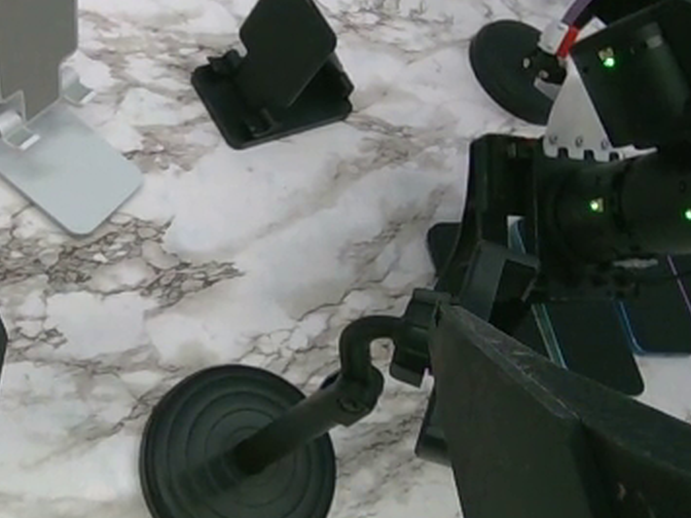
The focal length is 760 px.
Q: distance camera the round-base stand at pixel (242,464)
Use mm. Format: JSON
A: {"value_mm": 411}
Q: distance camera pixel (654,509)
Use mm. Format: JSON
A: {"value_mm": 74}
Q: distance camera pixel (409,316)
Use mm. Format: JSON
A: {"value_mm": 268}
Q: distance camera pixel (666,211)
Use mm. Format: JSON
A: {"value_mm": 395}
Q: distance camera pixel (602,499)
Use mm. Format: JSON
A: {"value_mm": 84}
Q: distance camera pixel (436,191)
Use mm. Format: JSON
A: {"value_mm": 603}
